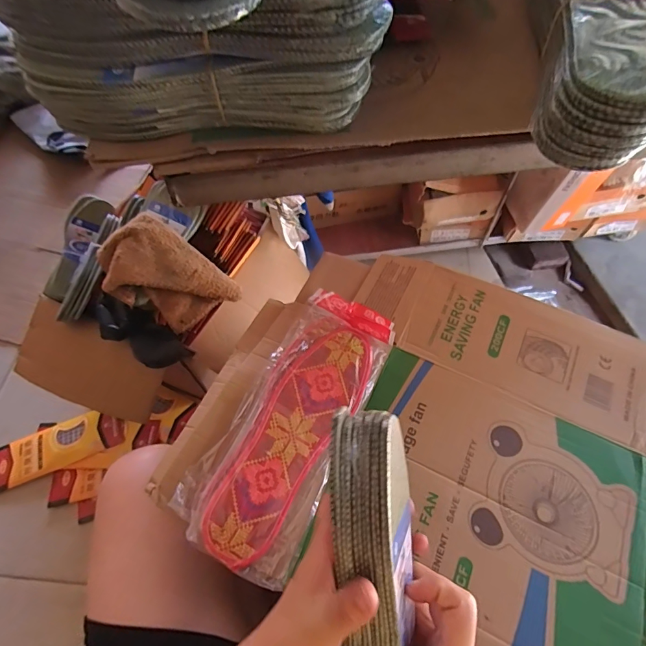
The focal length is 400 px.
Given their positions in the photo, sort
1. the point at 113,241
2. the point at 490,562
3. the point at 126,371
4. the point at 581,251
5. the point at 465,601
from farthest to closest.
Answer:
1. the point at 581,251
2. the point at 126,371
3. the point at 113,241
4. the point at 490,562
5. the point at 465,601

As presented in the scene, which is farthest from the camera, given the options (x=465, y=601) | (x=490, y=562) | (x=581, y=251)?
(x=581, y=251)

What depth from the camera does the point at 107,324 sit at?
660mm

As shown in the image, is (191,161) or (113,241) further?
(113,241)

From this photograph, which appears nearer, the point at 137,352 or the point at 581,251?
the point at 137,352

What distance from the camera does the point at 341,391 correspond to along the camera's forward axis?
16.94 inches

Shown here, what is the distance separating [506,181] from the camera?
84.2 centimetres

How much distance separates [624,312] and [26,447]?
4.981 ft

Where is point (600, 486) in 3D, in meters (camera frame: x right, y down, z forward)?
(0.282, 0.166, 0.402)

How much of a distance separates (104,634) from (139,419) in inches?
14.77

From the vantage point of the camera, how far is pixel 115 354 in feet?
2.40

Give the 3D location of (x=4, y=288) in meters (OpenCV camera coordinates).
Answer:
(-0.887, -0.096, 1.102)

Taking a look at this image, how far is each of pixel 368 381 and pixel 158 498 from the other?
9.31 inches

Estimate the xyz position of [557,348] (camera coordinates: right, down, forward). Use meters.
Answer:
(0.284, 0.031, 0.479)

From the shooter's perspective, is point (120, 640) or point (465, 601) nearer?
point (465, 601)

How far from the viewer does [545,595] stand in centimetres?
35.1

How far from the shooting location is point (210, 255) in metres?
0.73

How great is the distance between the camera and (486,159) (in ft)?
0.96

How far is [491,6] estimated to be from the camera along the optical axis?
0.32 m

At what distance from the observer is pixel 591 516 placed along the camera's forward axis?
15.24 inches

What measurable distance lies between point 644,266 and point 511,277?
367mm

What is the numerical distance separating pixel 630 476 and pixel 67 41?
1.933 feet

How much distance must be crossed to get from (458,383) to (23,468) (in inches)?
36.70
